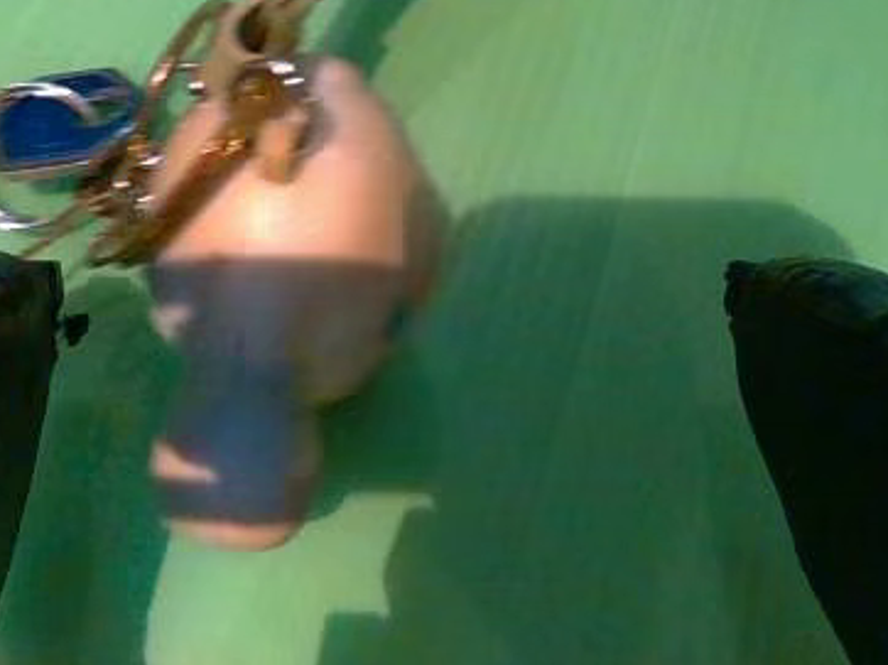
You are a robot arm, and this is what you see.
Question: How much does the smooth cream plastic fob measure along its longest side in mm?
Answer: 49 mm

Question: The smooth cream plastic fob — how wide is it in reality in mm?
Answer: 24 mm

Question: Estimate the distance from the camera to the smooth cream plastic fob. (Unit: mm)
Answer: 96 mm

